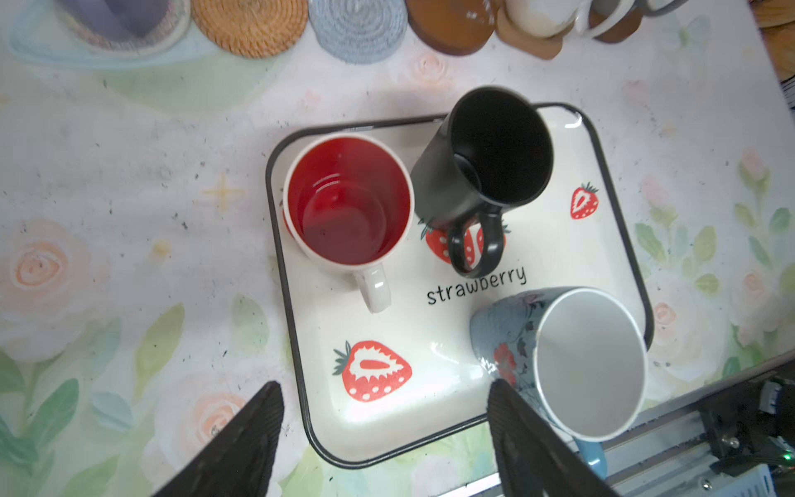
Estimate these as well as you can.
Prompt: Vertically, in the tool's frame, how far is it from the tool tip's line to the black cup at pixel <495, 150>?
Response: up by 0.043 m

Prompt: need to line up on the red-inside cup at pixel <348, 202>, how much each way
Response: left by 0.033 m and up by 0.001 m

Prompt: What's the horizontal offset of the light blue cup at pixel <589, 365> from the tool tip in this view?
Response: right by 0.146 m

Prompt: distance gripper fingertips→the tray at pixel <430, 327>?
Response: 0.170 m

Prompt: Left or right: where is the black cup at pixel <495, 150> relative to the jaws?
Response: right

